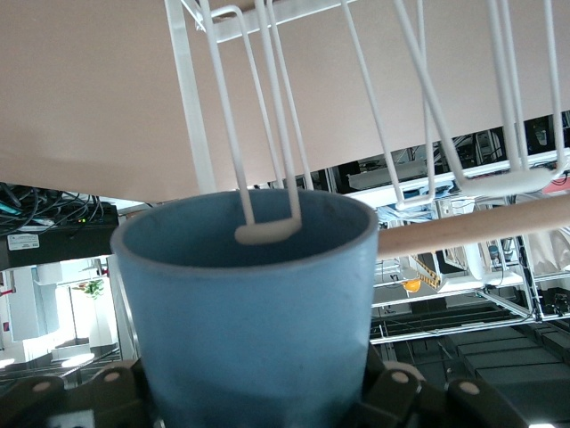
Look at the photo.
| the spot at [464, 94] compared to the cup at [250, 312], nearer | The cup at [250, 312] |
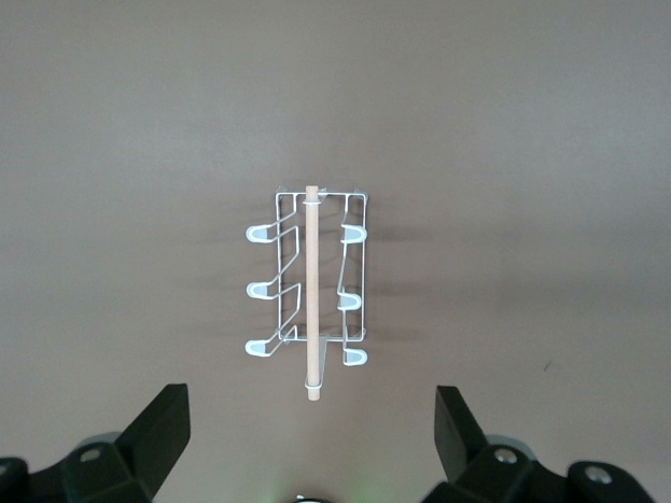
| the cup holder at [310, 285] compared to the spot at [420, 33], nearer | The cup holder at [310, 285] |
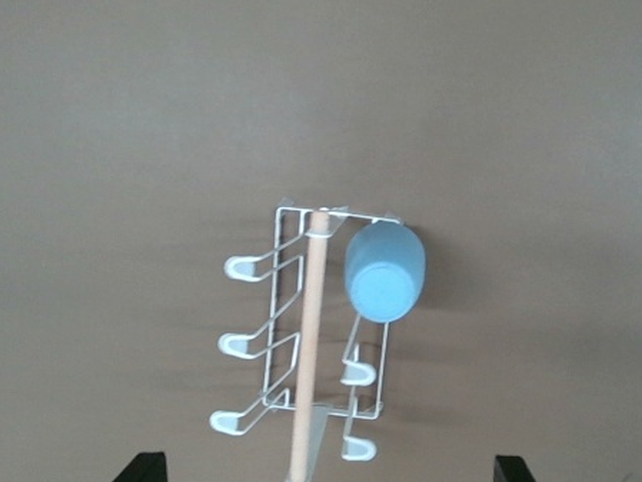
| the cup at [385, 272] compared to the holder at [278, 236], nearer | The cup |
